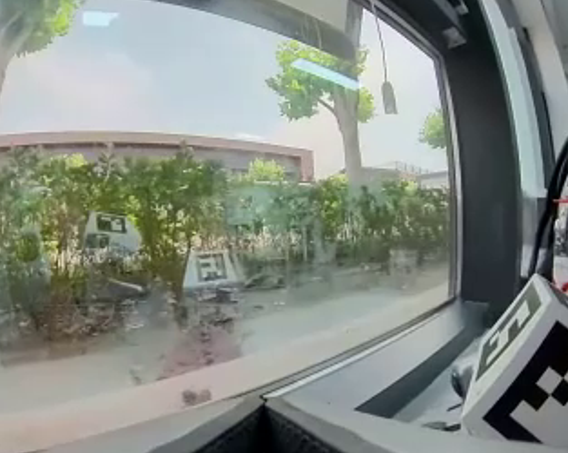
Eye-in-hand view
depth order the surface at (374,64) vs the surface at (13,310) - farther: the surface at (374,64)
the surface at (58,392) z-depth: 159 mm
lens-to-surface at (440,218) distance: 536 mm
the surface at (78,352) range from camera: 176 mm
